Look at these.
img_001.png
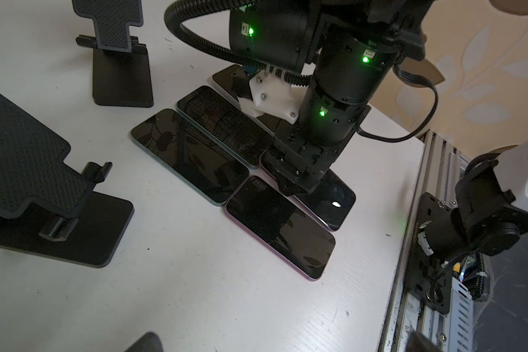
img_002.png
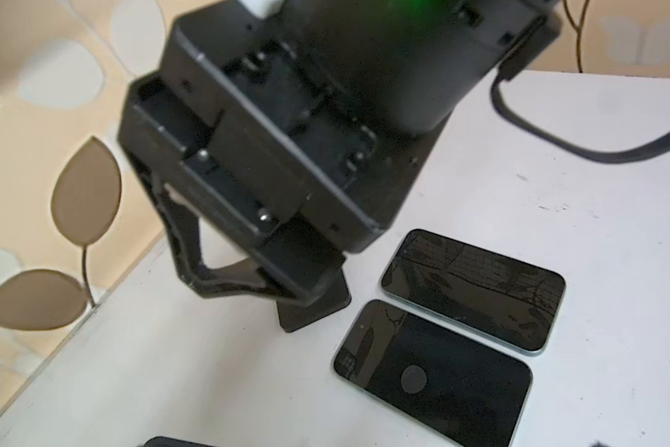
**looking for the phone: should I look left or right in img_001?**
Left

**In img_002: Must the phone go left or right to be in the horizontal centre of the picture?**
Left

